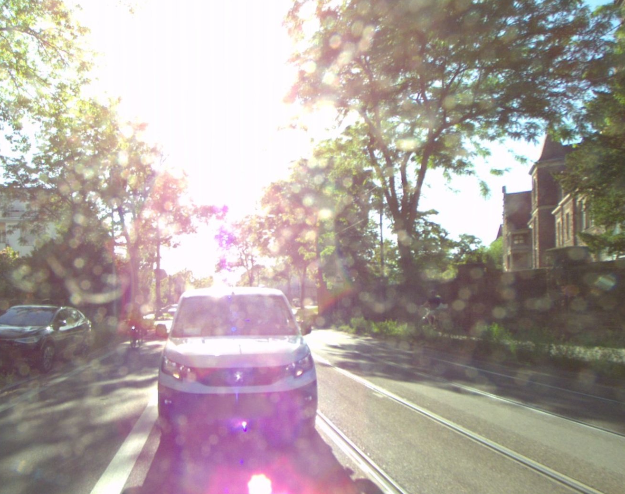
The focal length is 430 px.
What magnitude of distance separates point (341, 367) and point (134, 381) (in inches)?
198

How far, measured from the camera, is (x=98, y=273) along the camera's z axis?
2756cm

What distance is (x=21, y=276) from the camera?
792 inches

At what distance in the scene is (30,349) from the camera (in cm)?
838

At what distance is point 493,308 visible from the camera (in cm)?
1733

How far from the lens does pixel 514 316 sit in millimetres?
16291

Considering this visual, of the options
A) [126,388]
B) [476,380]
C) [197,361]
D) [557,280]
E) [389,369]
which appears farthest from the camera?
[557,280]

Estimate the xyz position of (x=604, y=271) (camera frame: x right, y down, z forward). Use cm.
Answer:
(748, 79, 1313)

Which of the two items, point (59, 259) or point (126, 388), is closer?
point (126, 388)

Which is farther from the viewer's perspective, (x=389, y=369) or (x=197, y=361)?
(x=389, y=369)

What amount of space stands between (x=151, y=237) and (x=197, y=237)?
5.29m

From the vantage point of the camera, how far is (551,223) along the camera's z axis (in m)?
62.6

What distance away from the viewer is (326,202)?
2558 cm

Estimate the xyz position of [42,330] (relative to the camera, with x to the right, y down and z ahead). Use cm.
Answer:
(-660, 198, 937)

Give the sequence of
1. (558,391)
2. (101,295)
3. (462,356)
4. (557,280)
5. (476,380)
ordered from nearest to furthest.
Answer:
(558,391) < (476,380) < (462,356) < (557,280) < (101,295)

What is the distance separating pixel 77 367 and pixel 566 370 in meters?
11.6

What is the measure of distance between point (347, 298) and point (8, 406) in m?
29.1

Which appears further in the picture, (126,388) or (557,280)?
(557,280)

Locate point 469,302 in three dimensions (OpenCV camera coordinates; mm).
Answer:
(6035, 2345, 18683)

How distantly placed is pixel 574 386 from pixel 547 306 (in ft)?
21.5

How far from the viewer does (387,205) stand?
16741 mm

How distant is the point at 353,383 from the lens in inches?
345

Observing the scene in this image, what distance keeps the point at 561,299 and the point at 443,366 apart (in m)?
5.01
